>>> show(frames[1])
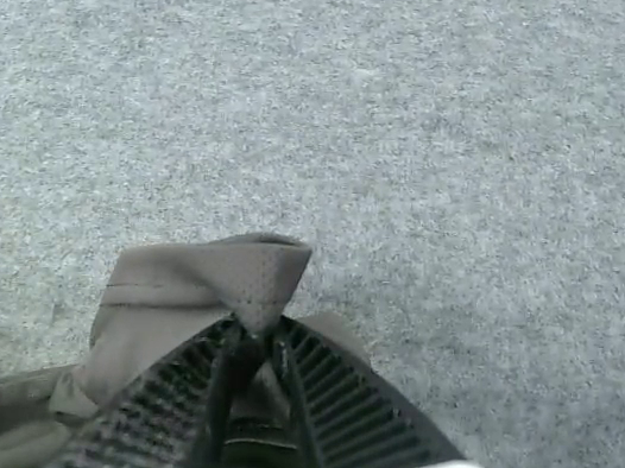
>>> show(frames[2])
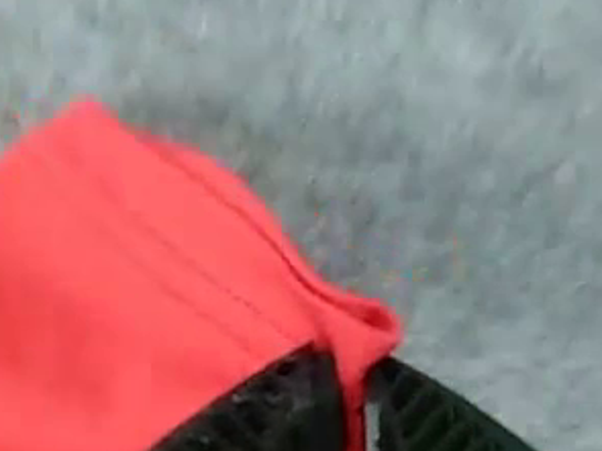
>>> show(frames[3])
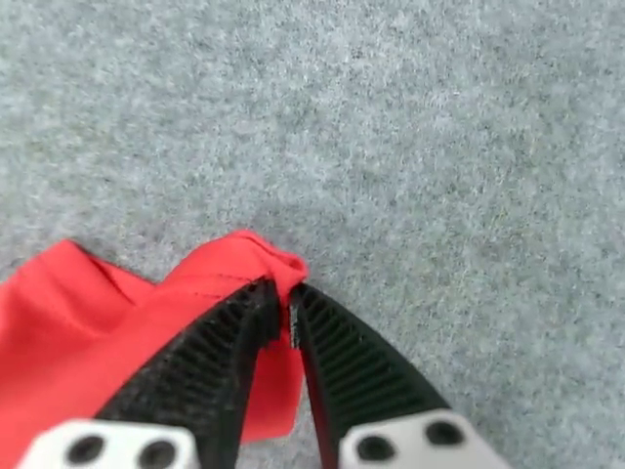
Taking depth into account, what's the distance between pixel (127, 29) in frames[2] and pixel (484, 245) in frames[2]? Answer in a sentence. Measured in 3D, the distance from pixel (127, 29) in frames[2] to pixel (484, 245) in frames[2] is 9.2 centimeters.
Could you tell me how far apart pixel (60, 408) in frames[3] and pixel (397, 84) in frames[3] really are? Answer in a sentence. As the crow flies, pixel (60, 408) in frames[3] to pixel (397, 84) in frames[3] is 15.0 centimeters.
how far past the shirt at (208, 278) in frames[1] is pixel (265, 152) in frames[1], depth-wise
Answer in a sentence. Relative to the shirt at (208, 278) in frames[1], pixel (265, 152) in frames[1] is further back by 17.2 centimeters.
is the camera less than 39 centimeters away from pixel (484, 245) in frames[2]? yes
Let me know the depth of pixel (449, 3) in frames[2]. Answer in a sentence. The photo places pixel (449, 3) in frames[2] at a depth of 20.8 centimeters.
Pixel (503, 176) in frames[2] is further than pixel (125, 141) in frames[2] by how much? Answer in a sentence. From the viewpoint, pixel (503, 176) in frames[2] is farther than pixel (125, 141) in frames[2] by approximately 3.7 centimeters.
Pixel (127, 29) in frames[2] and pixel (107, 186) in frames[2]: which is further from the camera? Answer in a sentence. Of pixel (127, 29) in frames[2] and pixel (107, 186) in frames[2], the one with the larger depth is pixel (127, 29) in frames[2].
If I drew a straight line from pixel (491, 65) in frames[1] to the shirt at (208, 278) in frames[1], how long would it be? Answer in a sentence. Measured in 3D, the distance from pixel (491, 65) in frames[1] to the shirt at (208, 278) in frames[1] is 26.6 centimeters.
